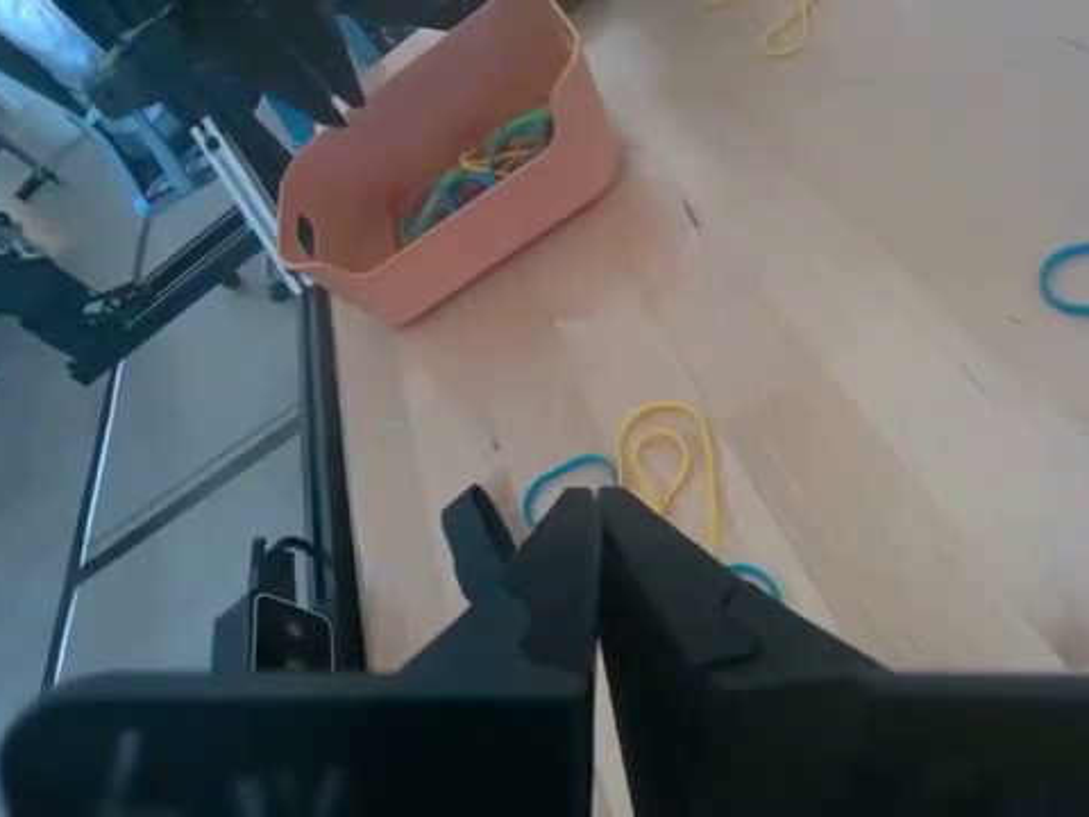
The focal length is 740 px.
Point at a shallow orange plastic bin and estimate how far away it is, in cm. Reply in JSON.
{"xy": [502, 66], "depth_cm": 47.4}
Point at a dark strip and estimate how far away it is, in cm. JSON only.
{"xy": [139, 536], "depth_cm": 217.1}
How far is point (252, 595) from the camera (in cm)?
31.2
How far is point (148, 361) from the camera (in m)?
2.822
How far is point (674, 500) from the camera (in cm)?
29.2
